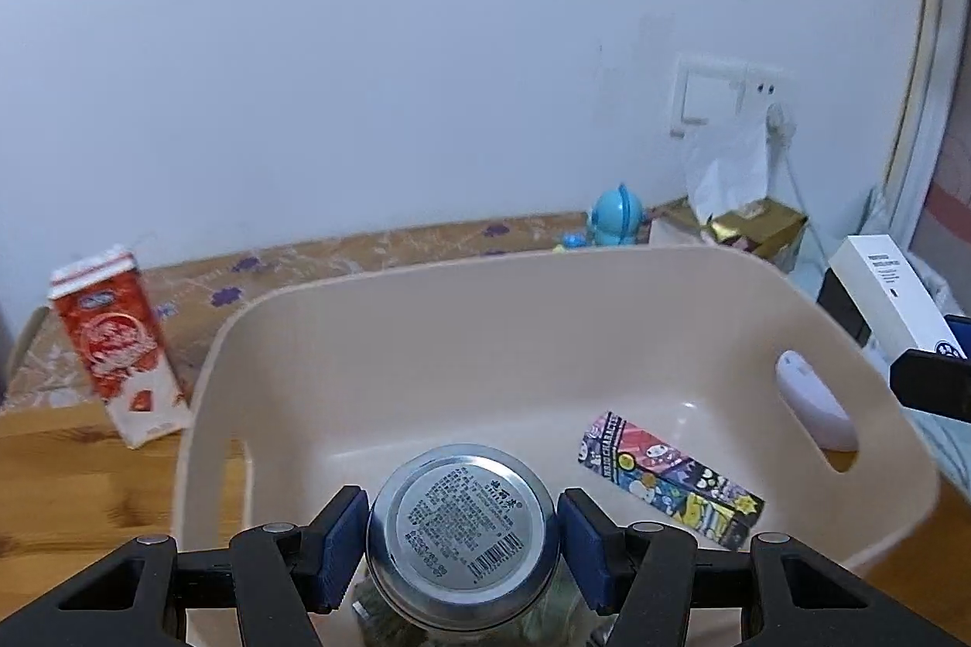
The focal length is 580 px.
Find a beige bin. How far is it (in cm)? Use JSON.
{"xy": [876, 429], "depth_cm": 21.5}
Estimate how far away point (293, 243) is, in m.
0.550
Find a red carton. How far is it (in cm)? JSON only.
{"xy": [118, 356], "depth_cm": 30.7}
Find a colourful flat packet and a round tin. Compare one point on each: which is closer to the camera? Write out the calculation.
Colourful flat packet: pixel (671, 489), depth ≈ 29.3 cm
Round tin: pixel (464, 538), depth ≈ 13.0 cm
Compare the depths: 13.0 < 29.3
Answer: round tin
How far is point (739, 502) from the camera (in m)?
0.277
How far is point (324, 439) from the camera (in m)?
0.332
